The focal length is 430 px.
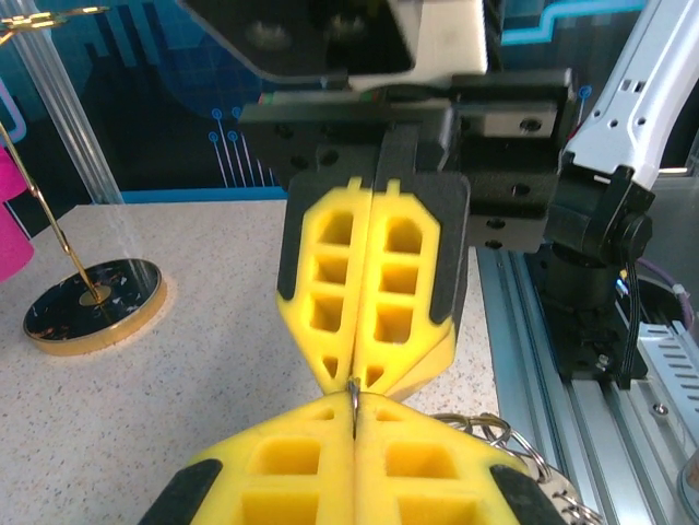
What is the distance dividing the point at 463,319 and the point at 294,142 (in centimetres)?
34.4

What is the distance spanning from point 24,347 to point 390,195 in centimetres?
53.3

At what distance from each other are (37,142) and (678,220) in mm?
974

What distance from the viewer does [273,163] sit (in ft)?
0.483

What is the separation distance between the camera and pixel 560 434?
12.85 inches

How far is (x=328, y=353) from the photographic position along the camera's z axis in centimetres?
11.4

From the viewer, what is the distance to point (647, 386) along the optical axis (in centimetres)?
35.0

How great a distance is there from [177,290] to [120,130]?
413 millimetres

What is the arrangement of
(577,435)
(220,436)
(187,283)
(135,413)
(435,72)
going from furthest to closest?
(187,283)
(135,413)
(220,436)
(577,435)
(435,72)

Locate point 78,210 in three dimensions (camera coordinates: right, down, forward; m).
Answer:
(-0.495, -0.094, 0.768)

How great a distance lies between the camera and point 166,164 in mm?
793

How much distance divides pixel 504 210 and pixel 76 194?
85.9cm

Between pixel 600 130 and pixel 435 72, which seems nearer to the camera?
pixel 435 72

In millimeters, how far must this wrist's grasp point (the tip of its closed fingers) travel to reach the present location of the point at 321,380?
23

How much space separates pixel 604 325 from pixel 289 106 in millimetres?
380

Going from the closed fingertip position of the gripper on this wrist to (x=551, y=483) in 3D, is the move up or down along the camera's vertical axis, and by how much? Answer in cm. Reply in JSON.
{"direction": "down", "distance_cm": 12.2}

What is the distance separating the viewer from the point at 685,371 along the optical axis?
1.170 feet

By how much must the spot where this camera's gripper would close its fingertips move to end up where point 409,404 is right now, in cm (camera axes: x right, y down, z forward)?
(4.9, 8.7, 26.9)

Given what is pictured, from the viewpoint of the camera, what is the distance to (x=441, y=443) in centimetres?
7.0

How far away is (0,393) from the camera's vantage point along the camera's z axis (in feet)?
1.380

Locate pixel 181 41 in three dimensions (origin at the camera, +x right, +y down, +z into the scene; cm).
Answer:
(-26.2, -34.4, 65.8)

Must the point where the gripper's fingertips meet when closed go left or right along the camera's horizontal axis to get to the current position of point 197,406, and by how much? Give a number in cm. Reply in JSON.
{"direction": "left", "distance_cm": 14.0}

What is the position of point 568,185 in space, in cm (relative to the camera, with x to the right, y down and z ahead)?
(18.2, -6.4, 35.1)

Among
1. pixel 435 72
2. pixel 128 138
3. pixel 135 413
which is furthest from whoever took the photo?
pixel 128 138

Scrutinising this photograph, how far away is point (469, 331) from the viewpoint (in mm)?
422

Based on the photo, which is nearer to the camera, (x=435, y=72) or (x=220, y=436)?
(x=435, y=72)

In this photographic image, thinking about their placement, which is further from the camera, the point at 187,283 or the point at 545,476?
the point at 187,283
